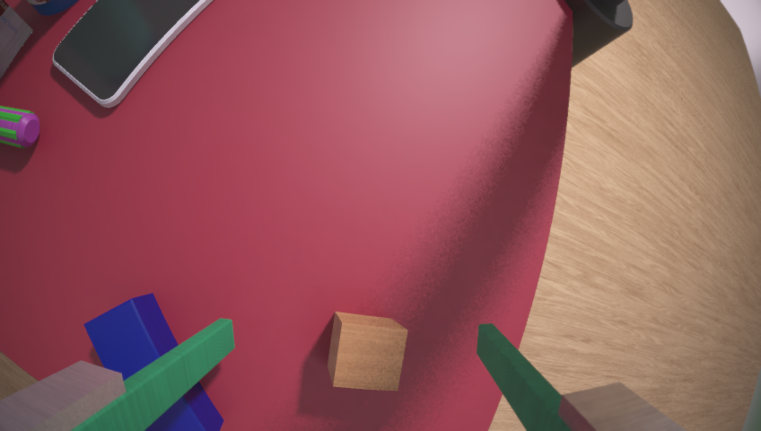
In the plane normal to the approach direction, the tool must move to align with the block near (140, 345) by 9.0cm to the left and 0.5cm down.
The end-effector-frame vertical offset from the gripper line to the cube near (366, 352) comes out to 0.6cm down.
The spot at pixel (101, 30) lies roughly 22.1cm from the fingertips.
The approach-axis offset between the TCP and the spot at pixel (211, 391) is 0.9cm.
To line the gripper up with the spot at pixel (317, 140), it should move 2.1cm to the left and 8.7cm up.
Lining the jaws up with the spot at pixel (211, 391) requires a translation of 7.3cm to the left and 3.7cm down.
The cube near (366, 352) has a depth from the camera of 13.5cm.
